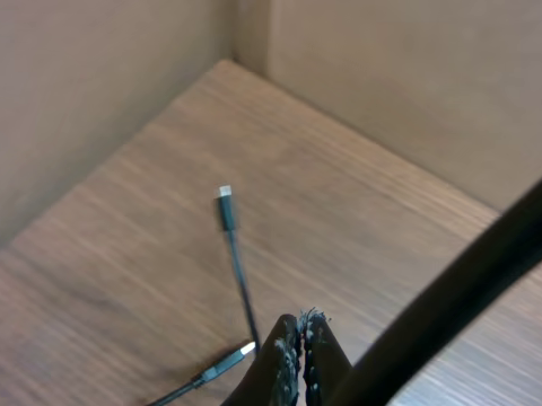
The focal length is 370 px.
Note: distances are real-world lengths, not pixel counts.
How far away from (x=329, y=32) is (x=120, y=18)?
0.558 ft

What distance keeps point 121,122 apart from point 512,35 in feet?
1.076

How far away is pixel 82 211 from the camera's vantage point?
0.318 metres

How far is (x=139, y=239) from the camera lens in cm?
30.7

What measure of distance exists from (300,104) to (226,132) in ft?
0.283

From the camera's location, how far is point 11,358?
263mm

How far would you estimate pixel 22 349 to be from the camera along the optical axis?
26.6cm

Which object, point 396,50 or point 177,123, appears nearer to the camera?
point 396,50

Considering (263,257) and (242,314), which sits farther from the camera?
(263,257)

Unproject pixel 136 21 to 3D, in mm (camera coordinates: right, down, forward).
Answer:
(-111, -151, 315)

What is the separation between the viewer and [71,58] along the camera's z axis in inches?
11.22

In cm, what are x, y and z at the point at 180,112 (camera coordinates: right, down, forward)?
(-8.9, -9.0, 37.5)

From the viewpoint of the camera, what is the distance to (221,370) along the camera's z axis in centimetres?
26.0

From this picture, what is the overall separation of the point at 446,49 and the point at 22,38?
0.950ft

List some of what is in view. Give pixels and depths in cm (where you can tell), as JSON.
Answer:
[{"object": "brown walls", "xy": [77, 102], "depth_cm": 31.0}, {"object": "thin cable", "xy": [238, 265]}, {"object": "thick black wire", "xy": [530, 214]}]

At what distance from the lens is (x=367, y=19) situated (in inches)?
11.18

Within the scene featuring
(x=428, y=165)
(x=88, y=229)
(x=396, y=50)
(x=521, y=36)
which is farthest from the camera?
(x=428, y=165)

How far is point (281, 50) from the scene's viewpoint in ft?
1.192
